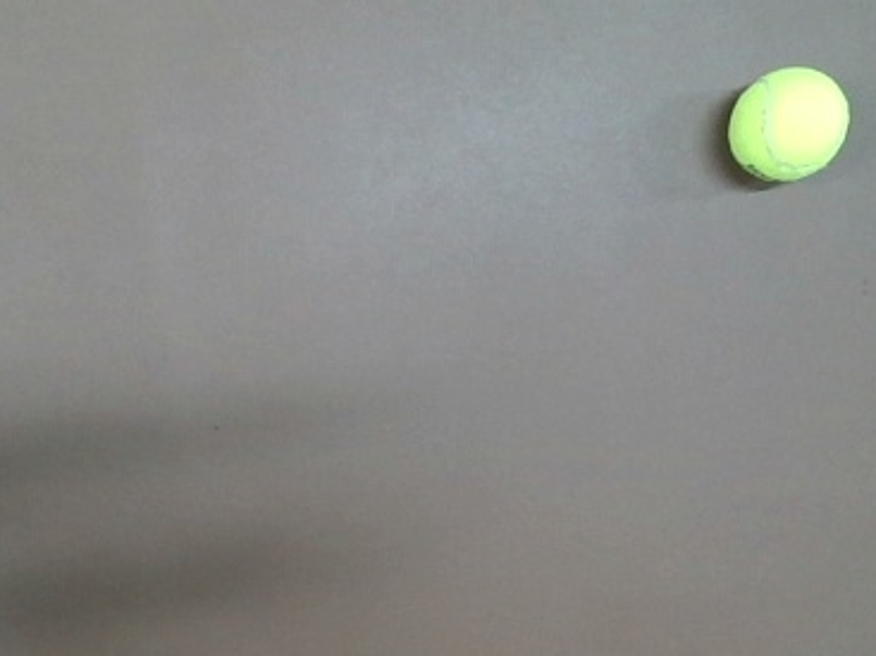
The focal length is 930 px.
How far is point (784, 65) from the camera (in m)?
0.581
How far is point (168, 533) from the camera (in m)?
0.653
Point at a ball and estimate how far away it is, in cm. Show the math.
Pixel: (791, 113)
Opposite edges: (788, 67), (788, 180)
Size in the image = 180 − 67 = 113 px
Actual size ≈ 6.4 cm
Depth = focal length × actual size / size in the image = 930 × 6.4 / 113 = 52.7 cm
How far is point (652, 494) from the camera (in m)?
0.641
